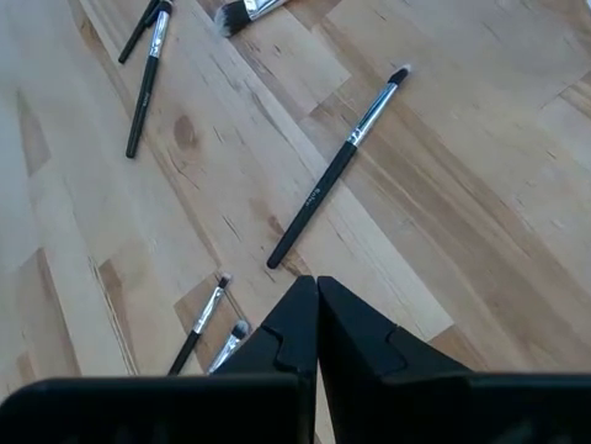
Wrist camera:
Question: Range to pixel [434, 194]?
Options: 205 mm | 371 mm
Answer: 205 mm

Question: Which is closest to the camera between pixel [432, 357] and pixel [562, 233]?
Options: pixel [432, 357] | pixel [562, 233]
Answer: pixel [432, 357]

Question: Give the depth of pixel [426, 143] relative to the camera.
Options: 213 mm | 343 mm | 132 mm
Answer: 213 mm

